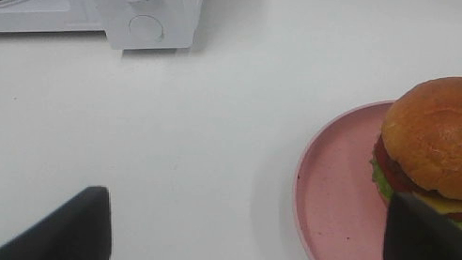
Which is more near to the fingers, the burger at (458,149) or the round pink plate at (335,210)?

burger

